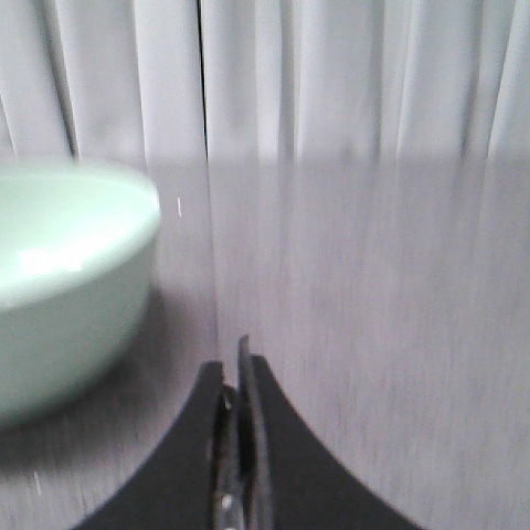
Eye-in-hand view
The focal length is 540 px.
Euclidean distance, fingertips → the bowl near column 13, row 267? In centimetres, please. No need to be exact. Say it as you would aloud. Thirty-two centimetres.
